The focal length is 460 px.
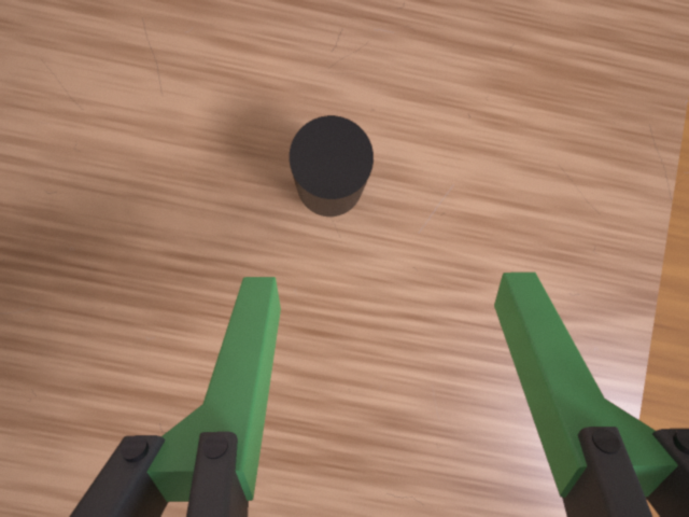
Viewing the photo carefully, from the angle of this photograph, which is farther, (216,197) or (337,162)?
(216,197)

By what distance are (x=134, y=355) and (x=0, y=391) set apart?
63 mm

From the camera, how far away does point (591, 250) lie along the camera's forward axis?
0.753ft

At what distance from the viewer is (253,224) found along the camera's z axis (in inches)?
8.76

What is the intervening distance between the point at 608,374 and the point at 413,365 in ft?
0.321

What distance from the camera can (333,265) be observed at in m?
0.223

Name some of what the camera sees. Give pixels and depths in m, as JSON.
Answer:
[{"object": "cylinder", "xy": [331, 164], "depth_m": 0.176}]

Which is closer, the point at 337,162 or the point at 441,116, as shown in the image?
the point at 337,162

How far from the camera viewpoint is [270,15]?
0.747 feet

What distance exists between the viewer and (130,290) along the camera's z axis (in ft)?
0.717

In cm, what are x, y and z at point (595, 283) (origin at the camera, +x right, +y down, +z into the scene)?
(12.6, 1.3, 22.9)

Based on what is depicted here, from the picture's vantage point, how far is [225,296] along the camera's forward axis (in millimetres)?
220

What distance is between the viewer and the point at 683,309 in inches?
9.10

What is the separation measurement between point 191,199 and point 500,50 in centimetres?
17.2

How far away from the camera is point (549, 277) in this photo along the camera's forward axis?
0.228 meters

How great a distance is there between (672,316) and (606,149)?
91 mm

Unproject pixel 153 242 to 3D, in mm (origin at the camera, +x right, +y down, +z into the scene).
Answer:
(-92, -8, 220)
